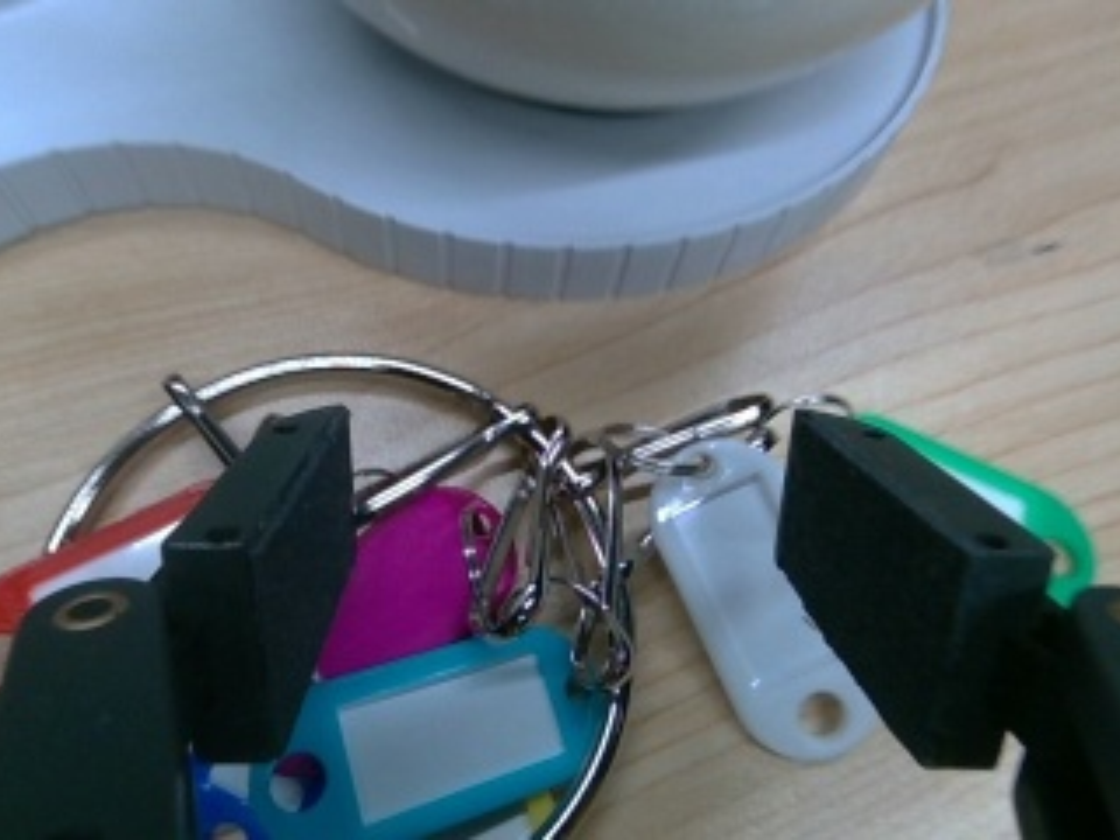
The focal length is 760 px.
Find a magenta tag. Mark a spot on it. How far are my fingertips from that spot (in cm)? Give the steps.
Where the fingertips would meet: at (562, 471), depth ~ 11.4 cm
Magenta tag: at (407, 596), depth ~ 10.7 cm
Ahead = object depth - fingertip depth = 10.7 - 11.4 = -0.7 cm
Right of the fingertips ~ -2.2 cm
Down from the fingertips ~ 1.7 cm
Straight-line distance = sqrt(ahead**2 + right**2 + down**2) = sqrt((-0.7)**2 + (-2.2)**2 + 1.7**2) = 2.9 cm
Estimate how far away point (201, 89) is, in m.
0.137
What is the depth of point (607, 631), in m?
0.115
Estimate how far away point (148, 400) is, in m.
0.127
